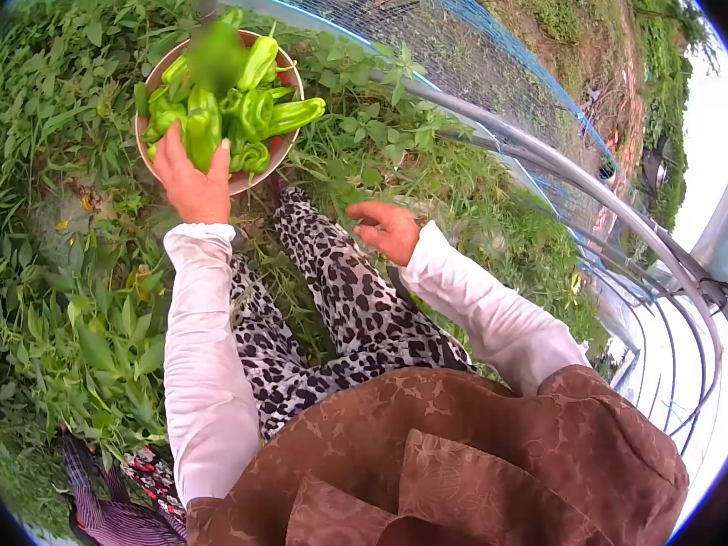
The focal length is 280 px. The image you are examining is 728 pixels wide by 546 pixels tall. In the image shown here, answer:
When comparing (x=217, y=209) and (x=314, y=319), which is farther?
(x=314, y=319)

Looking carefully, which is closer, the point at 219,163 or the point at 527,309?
the point at 219,163

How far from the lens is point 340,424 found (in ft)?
0.864

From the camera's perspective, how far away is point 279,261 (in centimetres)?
65.2

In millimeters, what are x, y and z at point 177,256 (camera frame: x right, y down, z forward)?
(-225, -16, 284)

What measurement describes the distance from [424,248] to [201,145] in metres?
0.304

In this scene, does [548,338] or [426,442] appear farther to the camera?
[548,338]

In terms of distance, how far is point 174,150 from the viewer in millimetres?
233

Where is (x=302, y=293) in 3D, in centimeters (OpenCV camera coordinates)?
(-15.8, 5.4, 70.6)

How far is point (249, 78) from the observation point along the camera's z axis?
30.5 cm

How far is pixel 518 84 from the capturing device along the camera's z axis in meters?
1.316

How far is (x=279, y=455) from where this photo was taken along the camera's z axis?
7.93 inches

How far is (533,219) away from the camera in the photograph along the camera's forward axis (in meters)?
1.572

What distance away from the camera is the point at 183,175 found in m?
0.240

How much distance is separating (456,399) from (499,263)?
1.261 meters

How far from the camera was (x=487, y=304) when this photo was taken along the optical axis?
31.8cm

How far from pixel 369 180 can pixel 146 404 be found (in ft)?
2.015

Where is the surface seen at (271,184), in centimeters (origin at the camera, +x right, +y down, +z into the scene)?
(-28.8, -27.4, 81.3)

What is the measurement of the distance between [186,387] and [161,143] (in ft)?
0.888

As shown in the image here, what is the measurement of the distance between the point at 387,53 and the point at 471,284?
1.483 feet

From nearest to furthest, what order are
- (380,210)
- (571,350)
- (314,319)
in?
1. (571,350)
2. (380,210)
3. (314,319)

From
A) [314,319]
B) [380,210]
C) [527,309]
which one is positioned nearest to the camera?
[527,309]

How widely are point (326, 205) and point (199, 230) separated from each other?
57.3 cm
